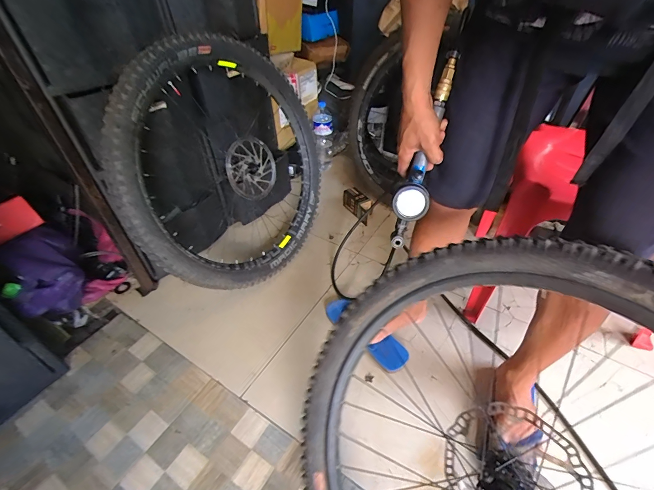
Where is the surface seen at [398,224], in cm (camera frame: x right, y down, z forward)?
(13.2, -3.9, 61.0)

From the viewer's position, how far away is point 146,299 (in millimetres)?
1037

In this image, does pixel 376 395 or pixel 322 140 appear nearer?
pixel 376 395

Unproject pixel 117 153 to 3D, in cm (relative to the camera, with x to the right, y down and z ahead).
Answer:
(-44.3, -19.3, 69.8)

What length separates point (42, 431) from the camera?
0.77 metres

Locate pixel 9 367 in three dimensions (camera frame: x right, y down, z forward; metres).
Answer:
(-0.724, 0.280, 0.753)

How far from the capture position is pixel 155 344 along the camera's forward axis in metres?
0.92

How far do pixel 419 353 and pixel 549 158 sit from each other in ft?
2.22

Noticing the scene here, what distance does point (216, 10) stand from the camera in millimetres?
929

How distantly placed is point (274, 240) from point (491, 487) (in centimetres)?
96.8

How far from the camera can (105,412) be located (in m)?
0.80

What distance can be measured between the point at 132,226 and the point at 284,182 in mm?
735

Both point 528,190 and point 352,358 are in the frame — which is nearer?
point 352,358

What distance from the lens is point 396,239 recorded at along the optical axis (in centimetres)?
60.7

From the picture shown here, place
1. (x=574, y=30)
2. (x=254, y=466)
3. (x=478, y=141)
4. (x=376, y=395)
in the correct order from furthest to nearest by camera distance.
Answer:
1. (x=376, y=395)
2. (x=254, y=466)
3. (x=478, y=141)
4. (x=574, y=30)

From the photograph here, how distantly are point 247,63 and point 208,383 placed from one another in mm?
875

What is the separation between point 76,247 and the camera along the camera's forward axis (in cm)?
91.6

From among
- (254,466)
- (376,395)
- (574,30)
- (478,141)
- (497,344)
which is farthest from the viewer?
(497,344)

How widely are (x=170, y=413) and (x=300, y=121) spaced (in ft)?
3.04

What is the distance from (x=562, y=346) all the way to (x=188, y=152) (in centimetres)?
104.0

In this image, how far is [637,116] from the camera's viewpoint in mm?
406

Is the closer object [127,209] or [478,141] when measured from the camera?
[478,141]

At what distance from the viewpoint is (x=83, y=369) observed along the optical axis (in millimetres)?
885
